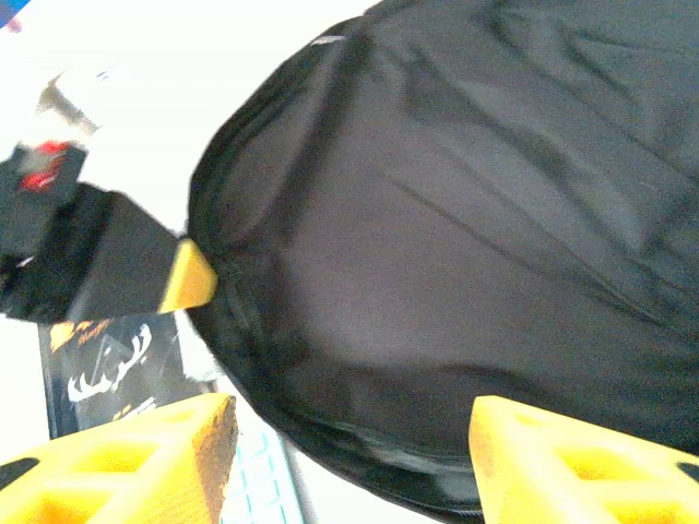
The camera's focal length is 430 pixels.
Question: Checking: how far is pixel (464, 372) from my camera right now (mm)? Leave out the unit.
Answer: 227

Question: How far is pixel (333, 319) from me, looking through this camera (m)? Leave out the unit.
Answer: 0.257

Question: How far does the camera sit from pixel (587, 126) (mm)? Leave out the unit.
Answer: 233

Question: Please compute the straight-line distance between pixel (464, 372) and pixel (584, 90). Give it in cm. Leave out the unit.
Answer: 17.6

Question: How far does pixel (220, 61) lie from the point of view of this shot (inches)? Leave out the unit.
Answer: 23.3

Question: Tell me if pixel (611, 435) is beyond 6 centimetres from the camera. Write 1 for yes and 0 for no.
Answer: 1

